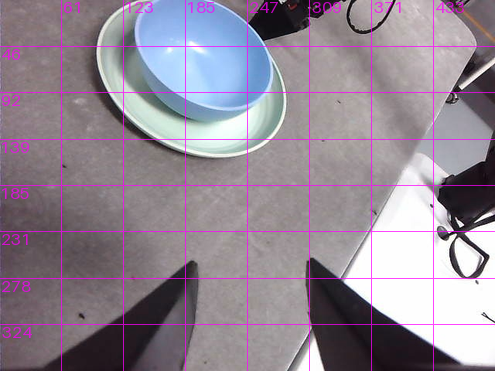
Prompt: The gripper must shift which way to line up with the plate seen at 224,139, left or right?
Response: Left.

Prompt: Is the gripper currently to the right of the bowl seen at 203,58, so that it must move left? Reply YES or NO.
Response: YES

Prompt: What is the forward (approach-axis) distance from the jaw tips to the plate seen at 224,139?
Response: Approx. 26.0 centimetres.

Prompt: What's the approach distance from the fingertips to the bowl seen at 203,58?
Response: I'd say 32.5 centimetres.

